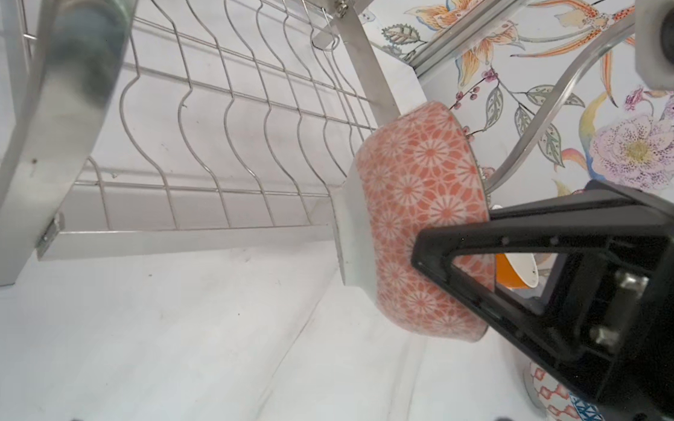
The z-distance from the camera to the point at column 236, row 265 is 29 cm.
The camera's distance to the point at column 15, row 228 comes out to 14 cm.
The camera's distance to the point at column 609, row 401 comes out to 14 cm.
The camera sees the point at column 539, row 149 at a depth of 75 cm.
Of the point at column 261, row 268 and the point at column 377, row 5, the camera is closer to the point at column 261, row 268.
